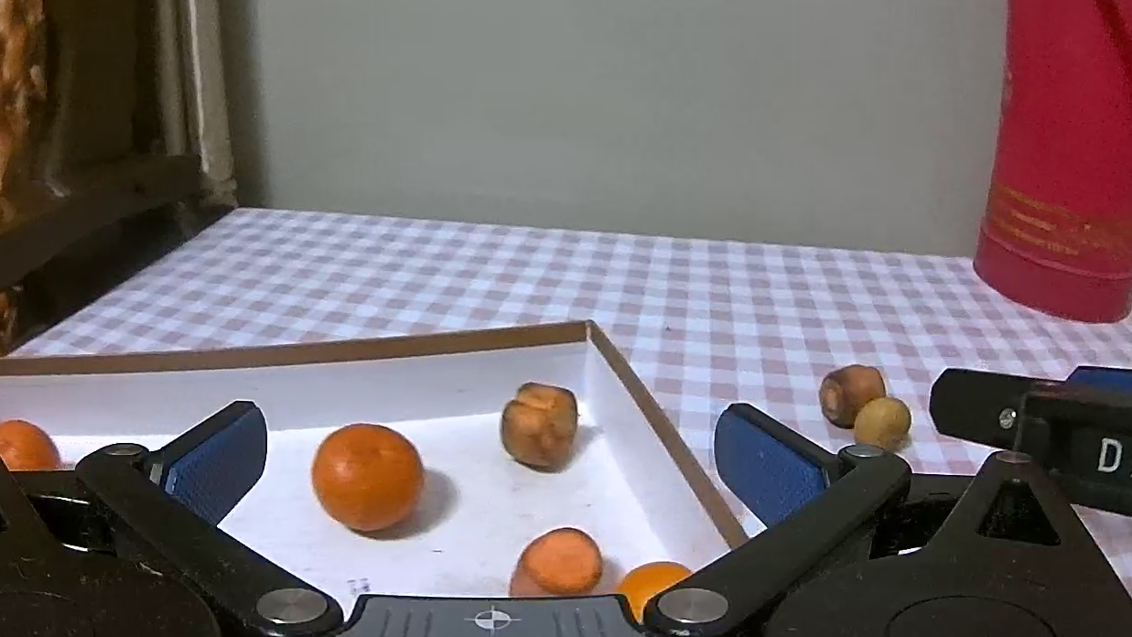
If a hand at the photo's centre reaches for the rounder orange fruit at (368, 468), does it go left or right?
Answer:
left
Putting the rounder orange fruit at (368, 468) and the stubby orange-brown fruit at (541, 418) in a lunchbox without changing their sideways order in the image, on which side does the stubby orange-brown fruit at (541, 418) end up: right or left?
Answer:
right
